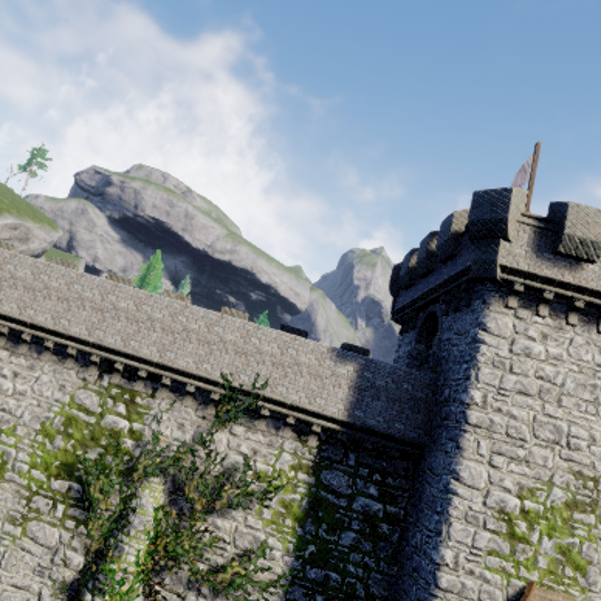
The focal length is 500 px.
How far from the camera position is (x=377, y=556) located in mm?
18992

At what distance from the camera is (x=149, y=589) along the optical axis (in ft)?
57.3

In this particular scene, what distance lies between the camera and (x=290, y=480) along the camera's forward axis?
753 inches

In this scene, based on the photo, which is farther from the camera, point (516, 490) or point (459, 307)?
point (459, 307)

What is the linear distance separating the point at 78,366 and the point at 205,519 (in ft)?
25.1

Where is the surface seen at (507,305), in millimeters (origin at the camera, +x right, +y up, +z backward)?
(6815, -137, -18083)

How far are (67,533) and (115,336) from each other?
24.3 ft

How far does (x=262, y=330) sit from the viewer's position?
1960cm

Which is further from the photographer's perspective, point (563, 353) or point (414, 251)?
point (414, 251)

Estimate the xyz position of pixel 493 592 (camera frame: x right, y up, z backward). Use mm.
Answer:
(5570, -8700, -16365)

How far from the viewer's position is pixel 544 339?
714 inches

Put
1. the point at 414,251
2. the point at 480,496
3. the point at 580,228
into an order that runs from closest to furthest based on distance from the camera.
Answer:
the point at 480,496, the point at 580,228, the point at 414,251

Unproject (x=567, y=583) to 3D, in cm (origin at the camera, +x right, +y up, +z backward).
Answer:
(778, -841, -1668)

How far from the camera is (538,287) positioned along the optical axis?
1804 centimetres

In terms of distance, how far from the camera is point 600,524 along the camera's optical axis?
17139 mm

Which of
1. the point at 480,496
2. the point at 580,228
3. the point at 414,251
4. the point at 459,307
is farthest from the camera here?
the point at 414,251

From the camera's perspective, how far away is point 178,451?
18433 millimetres

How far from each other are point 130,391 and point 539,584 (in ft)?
48.6

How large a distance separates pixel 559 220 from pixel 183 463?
1599cm

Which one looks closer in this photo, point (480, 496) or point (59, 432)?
point (480, 496)

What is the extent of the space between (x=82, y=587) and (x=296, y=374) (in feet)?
35.5

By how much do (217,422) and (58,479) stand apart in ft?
21.2

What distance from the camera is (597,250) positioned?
1799 cm
